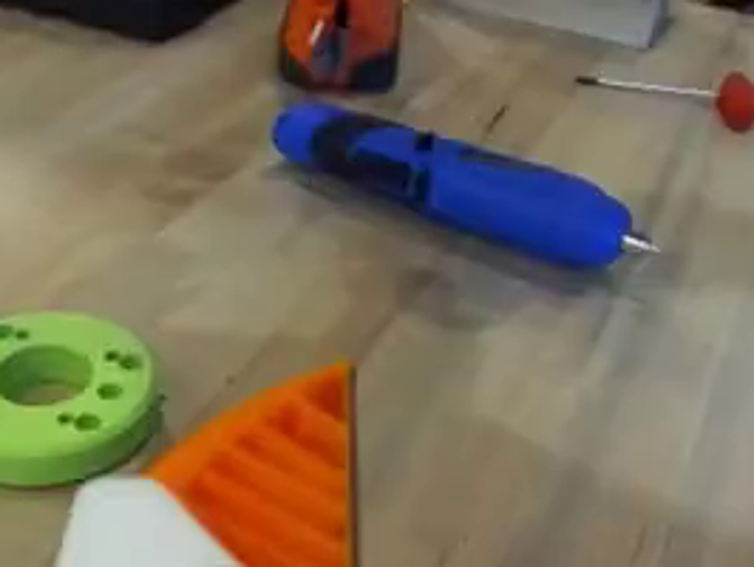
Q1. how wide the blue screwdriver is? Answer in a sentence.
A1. In reality, the blue screwdriver is 4.4cm wide.

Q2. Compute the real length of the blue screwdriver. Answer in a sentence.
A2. Measured along its longest side, the blue screwdriver is about 21.9cm.

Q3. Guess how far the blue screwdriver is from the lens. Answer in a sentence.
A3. The blue screwdriver is at a depth of 53.3cm.

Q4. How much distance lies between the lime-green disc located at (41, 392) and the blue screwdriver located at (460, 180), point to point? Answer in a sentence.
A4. A string stretched from the lime-green disc to the blue screwdriver would measure 23.9cm.

